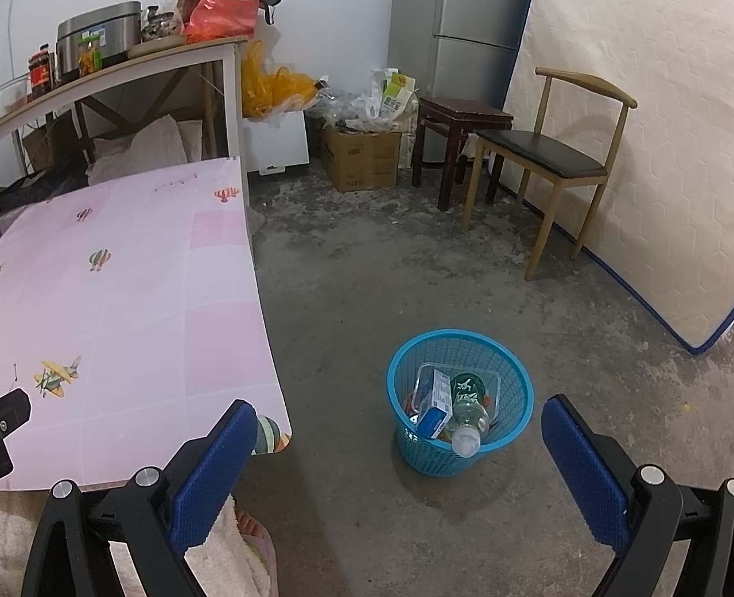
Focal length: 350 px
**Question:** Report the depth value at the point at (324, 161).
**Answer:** roughly 171.8 centimetres

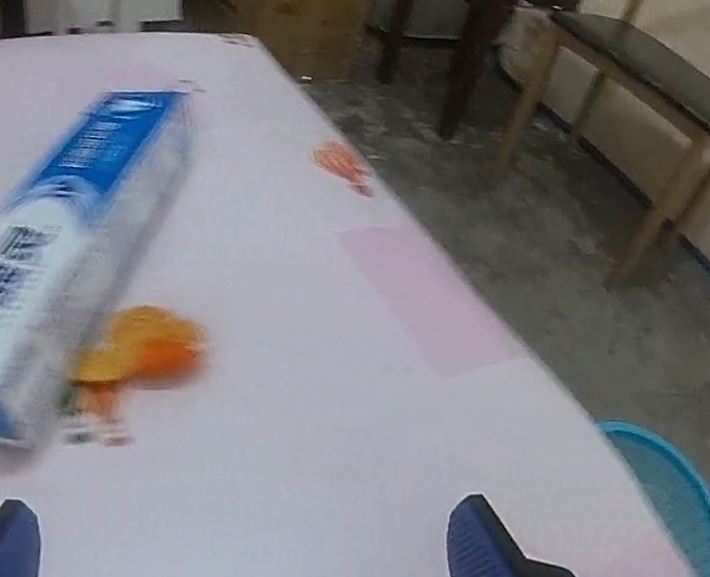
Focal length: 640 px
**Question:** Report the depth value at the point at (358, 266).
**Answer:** roughly 31.0 centimetres

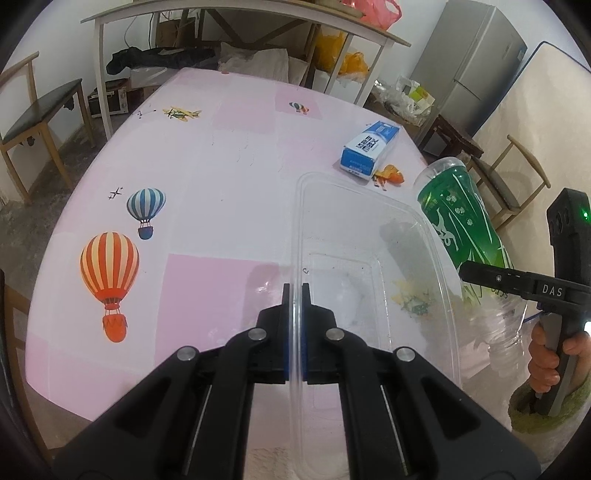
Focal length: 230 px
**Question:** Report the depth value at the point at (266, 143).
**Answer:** roughly 29.4 centimetres

